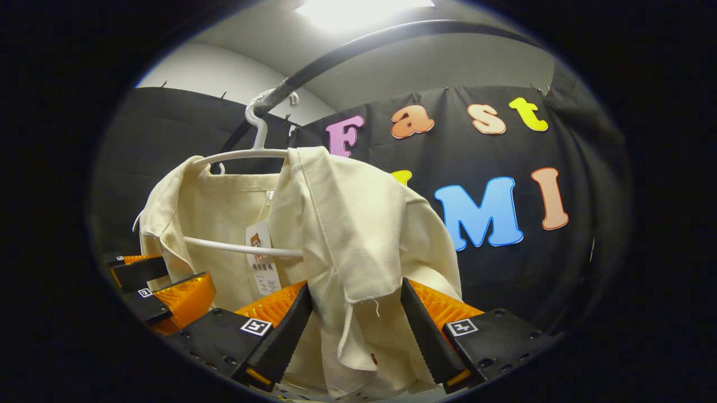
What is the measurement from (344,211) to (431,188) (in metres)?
0.649

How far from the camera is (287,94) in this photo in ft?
0.458

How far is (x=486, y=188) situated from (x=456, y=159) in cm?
18.7

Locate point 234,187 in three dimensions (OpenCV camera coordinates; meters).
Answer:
(-0.140, -0.023, 0.163)

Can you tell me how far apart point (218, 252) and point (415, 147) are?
827 mm

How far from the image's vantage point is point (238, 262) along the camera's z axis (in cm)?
15.7

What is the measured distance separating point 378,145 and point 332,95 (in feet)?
7.407

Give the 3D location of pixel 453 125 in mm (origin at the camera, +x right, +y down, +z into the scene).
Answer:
(443, -434, 685)

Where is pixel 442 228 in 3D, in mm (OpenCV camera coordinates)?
(70, 22, 140)

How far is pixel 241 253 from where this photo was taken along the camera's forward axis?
0.532 feet

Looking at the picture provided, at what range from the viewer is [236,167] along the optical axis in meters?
0.857

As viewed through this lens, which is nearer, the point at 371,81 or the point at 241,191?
the point at 241,191

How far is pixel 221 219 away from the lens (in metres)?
0.153

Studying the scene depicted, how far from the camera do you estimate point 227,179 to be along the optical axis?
15.6 centimetres

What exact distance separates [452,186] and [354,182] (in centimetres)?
63.7

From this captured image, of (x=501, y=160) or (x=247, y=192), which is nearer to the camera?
(x=247, y=192)

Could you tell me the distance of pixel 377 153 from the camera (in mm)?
855

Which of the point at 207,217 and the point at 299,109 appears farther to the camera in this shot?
the point at 299,109

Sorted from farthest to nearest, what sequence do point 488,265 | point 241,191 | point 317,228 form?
point 488,265 > point 241,191 > point 317,228

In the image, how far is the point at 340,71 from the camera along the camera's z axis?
177.7 cm

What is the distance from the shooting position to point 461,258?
556 mm

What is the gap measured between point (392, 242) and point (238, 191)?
173mm

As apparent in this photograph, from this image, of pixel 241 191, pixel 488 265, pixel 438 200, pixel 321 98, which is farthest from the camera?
pixel 321 98
